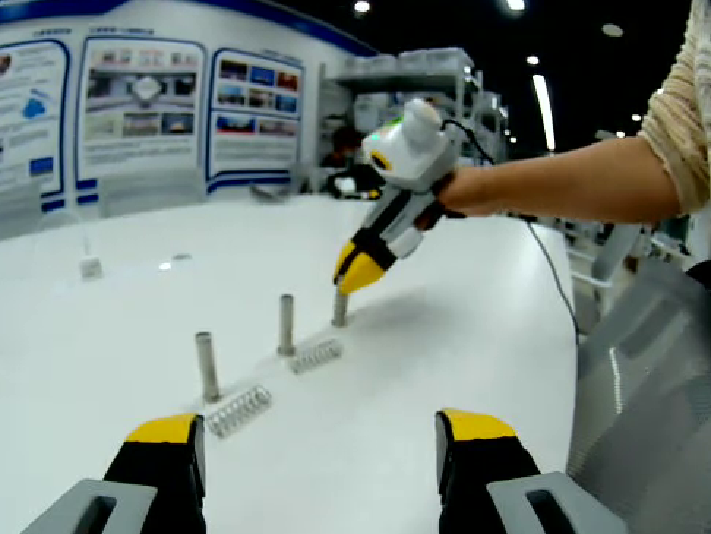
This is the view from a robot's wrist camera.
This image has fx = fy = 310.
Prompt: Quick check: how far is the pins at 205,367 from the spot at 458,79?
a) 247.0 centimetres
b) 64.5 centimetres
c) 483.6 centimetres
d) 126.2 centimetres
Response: a) 247.0 centimetres

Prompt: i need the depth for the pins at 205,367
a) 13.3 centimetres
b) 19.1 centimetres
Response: b) 19.1 centimetres

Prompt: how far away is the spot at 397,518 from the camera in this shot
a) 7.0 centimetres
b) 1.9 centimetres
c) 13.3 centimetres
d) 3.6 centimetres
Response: c) 13.3 centimetres

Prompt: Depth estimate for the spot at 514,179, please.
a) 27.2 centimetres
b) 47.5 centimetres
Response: a) 27.2 centimetres

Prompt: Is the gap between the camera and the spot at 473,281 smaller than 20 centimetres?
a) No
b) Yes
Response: a) No

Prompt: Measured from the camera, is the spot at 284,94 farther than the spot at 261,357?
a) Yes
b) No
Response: a) Yes

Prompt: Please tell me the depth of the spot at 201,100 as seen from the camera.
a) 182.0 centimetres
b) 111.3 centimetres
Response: a) 182.0 centimetres

